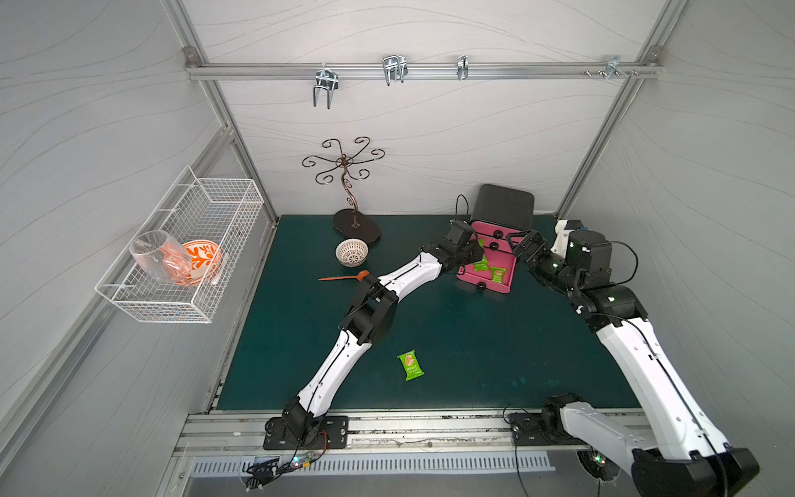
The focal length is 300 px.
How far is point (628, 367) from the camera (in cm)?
45.9
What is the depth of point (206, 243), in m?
0.676
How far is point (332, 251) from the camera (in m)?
1.061
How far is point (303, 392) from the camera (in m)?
0.661
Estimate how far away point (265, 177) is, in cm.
111.6
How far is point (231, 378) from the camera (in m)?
0.846
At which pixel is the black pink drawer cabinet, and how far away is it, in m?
(501, 212), 1.043 m
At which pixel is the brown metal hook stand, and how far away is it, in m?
(355, 224), 1.191 m
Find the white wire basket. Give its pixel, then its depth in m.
(179, 266), 0.561 m
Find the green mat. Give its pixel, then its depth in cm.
(440, 349), 89.4 cm
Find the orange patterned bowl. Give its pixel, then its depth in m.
(205, 256), 0.687 m
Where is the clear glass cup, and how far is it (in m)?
(171, 264), 0.560 m
